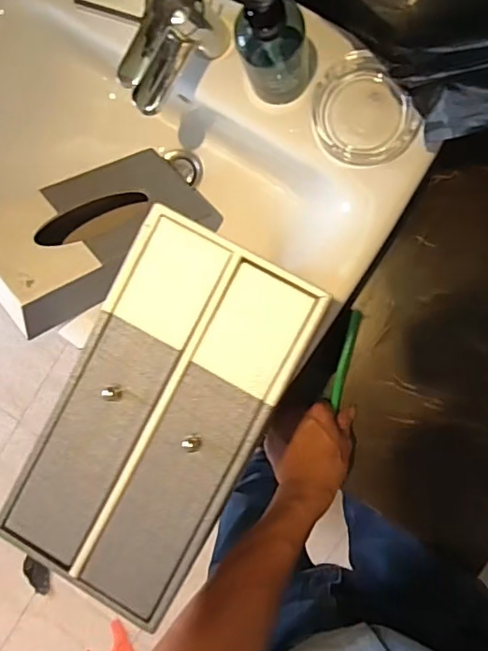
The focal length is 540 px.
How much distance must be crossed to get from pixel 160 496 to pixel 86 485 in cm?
5.2

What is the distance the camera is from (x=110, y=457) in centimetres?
36.4

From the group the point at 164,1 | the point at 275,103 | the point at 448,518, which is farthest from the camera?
the point at 448,518

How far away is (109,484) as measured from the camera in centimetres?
36.4

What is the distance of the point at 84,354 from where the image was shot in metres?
0.367

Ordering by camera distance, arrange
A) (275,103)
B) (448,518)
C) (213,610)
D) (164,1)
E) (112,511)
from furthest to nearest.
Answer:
(448,518) > (275,103) > (164,1) > (213,610) > (112,511)

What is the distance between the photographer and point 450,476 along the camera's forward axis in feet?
2.089

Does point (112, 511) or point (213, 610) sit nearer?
point (112, 511)

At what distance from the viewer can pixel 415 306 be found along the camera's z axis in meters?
0.658

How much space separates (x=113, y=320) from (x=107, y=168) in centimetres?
33.4

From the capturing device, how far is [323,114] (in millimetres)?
551

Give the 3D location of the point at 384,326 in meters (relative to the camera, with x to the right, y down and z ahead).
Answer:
(0.173, 0.002, 0.661)

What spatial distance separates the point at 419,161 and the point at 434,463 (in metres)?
0.349

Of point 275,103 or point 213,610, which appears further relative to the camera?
point 275,103

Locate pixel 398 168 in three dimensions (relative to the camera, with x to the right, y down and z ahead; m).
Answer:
(0.162, -0.164, 0.558)

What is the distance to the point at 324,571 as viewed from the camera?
23.05 inches

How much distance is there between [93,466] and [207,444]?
0.080 meters

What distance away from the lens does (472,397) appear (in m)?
0.645

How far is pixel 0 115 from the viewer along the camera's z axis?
0.654 m

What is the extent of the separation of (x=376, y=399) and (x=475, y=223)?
242 mm

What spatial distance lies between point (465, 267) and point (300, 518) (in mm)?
358

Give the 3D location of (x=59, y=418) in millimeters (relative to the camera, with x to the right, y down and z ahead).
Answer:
(-125, 63, 370)

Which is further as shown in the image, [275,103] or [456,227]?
[456,227]
